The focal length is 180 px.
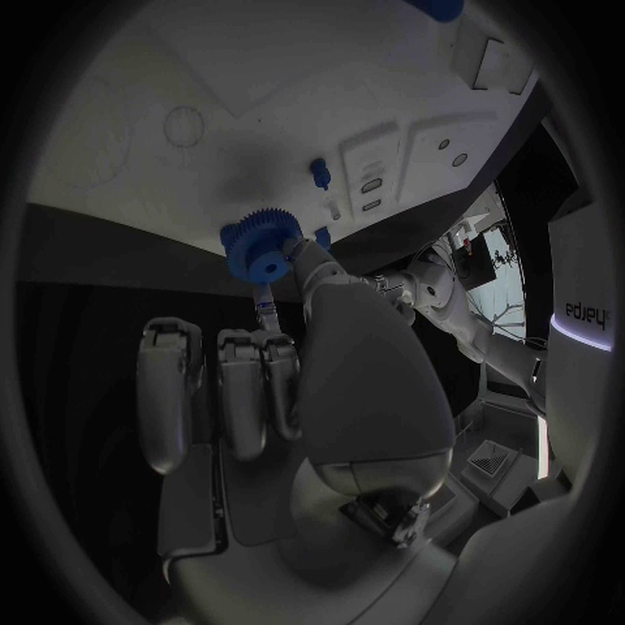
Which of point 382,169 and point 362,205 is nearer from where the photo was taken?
point 382,169

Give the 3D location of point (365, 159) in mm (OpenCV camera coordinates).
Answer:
(49, -106, 125)

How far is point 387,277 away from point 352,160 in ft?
0.712

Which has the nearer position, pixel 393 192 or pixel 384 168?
pixel 384 168

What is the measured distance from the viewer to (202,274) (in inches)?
9.01

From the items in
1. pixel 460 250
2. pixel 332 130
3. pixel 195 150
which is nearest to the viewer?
pixel 195 150

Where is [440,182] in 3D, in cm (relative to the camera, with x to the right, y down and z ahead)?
(18.4, -14.4, 17.7)

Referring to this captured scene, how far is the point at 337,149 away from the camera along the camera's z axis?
0.117 m

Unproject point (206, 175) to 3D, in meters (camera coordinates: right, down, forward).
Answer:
(-0.072, -0.078, 0.098)

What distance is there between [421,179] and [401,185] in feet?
0.092

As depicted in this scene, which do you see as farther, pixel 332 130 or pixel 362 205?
pixel 362 205

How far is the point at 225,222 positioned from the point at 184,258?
0.072 metres

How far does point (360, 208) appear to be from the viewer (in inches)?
7.77

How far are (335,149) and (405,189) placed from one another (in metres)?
0.120

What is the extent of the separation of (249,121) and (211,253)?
0.146 metres

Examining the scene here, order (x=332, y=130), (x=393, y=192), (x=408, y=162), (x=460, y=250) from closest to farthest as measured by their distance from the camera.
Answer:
1. (x=332, y=130)
2. (x=408, y=162)
3. (x=393, y=192)
4. (x=460, y=250)

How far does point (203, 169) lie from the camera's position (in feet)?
0.305

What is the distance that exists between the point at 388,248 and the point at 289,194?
366 mm

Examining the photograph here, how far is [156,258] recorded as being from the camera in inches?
5.84

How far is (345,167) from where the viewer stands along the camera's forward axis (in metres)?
0.130

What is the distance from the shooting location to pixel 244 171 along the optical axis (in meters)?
0.110

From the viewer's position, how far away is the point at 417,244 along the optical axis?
474 millimetres

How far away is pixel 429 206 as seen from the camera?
25.2cm
